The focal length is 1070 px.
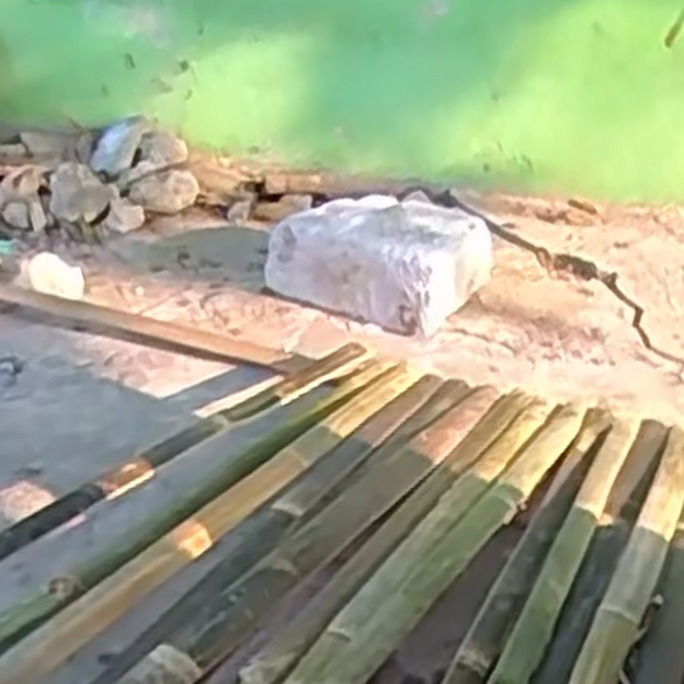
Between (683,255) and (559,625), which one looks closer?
(559,625)

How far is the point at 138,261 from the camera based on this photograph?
1458 mm

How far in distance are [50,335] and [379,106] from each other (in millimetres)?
678

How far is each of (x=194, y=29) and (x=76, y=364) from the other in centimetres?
71.4

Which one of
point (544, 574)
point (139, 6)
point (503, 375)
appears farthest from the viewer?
point (139, 6)

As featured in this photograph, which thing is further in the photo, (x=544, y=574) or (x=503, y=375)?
(x=503, y=375)

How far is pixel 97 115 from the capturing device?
180.2 cm

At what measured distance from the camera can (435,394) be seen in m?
1.086

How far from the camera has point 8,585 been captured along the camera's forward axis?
33.76 inches

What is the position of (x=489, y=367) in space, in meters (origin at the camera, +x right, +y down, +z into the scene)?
(0.167, 0.028, 1.207)

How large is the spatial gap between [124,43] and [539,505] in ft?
3.744

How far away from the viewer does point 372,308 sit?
1267 millimetres

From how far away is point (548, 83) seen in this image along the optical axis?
1.599m

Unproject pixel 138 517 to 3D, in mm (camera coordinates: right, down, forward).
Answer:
(-171, 146, 924)

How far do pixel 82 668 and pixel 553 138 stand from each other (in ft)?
3.796

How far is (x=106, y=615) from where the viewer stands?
29.41 inches

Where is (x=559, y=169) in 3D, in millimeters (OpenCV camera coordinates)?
(344, -272, 1663)

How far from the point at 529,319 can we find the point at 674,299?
0.716 ft

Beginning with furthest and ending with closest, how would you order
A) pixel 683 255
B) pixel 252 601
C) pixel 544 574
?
pixel 683 255, pixel 544 574, pixel 252 601

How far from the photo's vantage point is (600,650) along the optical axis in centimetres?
72.2

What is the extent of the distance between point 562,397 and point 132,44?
0.997 m

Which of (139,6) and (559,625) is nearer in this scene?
(559,625)

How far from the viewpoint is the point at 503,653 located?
2.385ft
